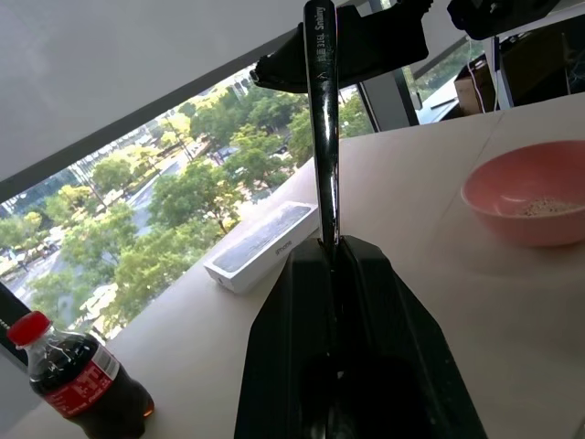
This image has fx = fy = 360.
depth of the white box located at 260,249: 19.7 in
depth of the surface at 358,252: 3.1 in
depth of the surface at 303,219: 20.5 in
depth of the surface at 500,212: 14.3 in
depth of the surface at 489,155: 18.6 in
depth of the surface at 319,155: 3.8 in
